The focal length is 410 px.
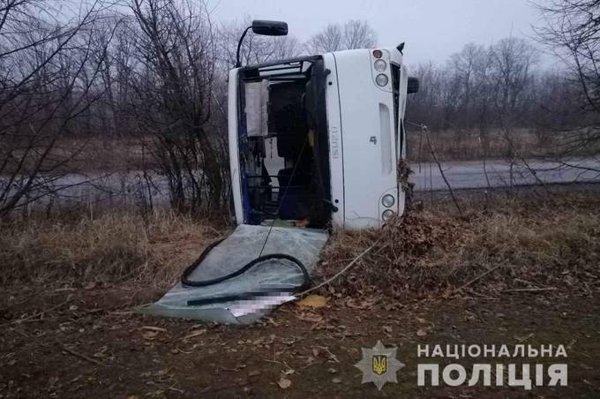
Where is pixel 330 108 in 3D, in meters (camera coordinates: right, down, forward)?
(0.34, -1.01, 4.57)

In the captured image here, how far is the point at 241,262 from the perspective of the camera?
4047mm

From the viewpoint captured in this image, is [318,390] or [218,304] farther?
[218,304]

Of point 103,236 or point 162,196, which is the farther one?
point 162,196

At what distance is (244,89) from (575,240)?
4222mm

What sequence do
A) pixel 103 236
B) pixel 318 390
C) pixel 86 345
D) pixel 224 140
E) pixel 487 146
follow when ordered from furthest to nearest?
pixel 487 146
pixel 224 140
pixel 103 236
pixel 86 345
pixel 318 390

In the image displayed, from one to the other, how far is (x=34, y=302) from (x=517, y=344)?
3.98 meters

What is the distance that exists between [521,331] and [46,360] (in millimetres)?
3361

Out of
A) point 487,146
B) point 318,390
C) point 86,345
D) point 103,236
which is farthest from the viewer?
point 487,146

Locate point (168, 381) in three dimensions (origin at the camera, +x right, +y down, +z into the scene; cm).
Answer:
(-80, 111, 254)

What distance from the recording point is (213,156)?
7.28 m

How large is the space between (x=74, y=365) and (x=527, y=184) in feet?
26.2

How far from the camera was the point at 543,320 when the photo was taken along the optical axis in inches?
126

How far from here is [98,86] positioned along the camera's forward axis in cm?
652

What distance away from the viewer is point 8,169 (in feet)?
18.4

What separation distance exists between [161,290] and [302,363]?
1.79 m

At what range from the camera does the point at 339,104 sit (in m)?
4.55

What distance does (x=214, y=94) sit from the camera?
733 centimetres

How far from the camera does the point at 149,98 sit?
7.07 metres

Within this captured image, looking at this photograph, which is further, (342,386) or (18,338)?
(18,338)

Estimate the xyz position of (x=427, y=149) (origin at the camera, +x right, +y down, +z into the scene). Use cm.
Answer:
(530, -207, 1727)

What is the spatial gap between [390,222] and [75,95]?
495 cm

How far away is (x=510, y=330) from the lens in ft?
10.0
